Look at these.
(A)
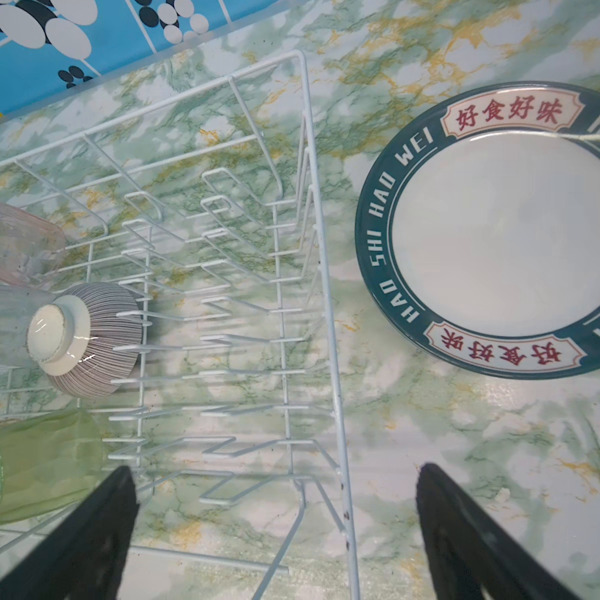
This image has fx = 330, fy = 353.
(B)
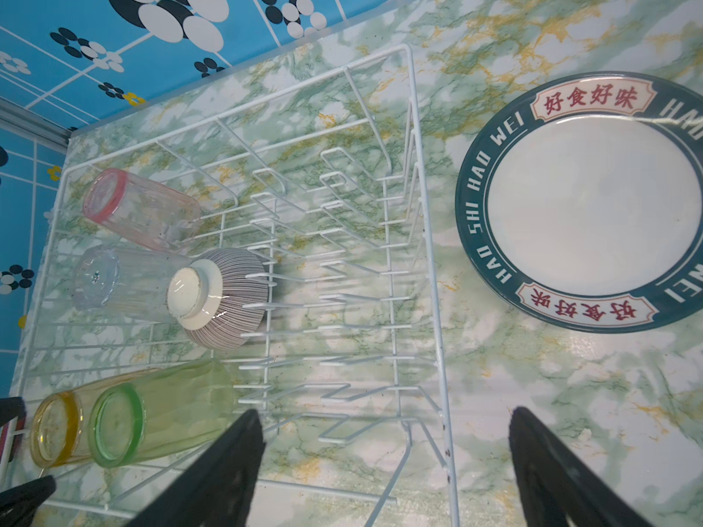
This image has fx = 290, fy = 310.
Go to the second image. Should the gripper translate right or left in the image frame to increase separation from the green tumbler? Right
